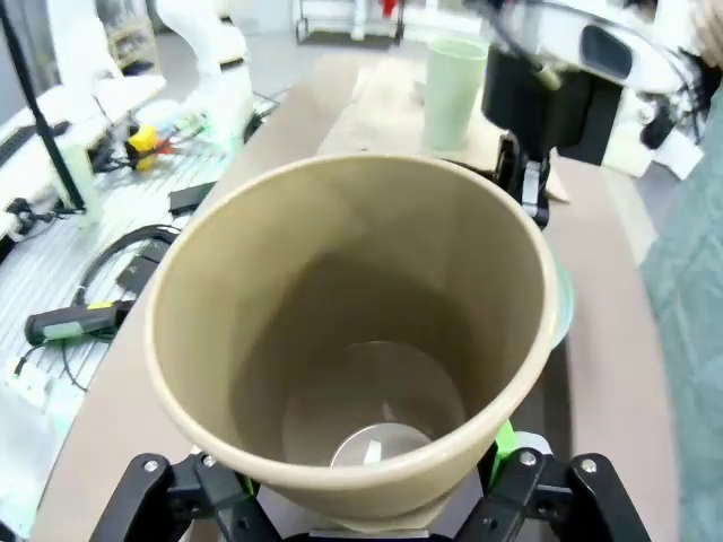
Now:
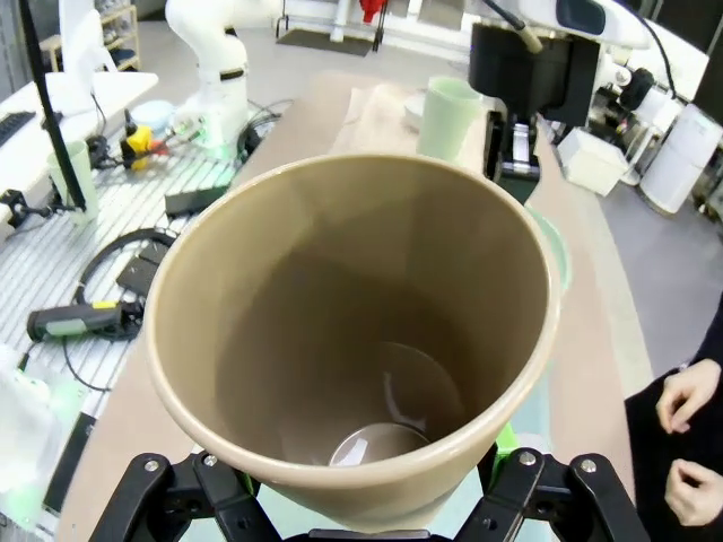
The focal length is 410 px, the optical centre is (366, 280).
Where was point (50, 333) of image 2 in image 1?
[48, 337]
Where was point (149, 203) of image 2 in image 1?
[153, 202]
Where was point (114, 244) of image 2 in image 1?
[117, 245]
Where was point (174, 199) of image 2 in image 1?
[178, 195]
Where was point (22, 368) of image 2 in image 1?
[17, 373]
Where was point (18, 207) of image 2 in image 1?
[24, 214]
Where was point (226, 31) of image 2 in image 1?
[221, 19]
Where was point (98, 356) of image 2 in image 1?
[97, 359]
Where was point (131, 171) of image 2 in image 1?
[137, 171]
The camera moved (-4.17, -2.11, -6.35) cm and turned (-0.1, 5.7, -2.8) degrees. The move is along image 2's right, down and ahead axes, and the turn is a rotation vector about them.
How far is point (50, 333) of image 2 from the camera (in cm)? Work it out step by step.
Match in image 1: (48, 337)
Lens distortion: too large to triangulate
Estimated depth ≈ 49.2 cm
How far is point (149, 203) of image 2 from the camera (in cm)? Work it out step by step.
Match in image 1: (153, 202)
Lens distortion: too large to triangulate
Estimated depth ≈ 74.5 cm
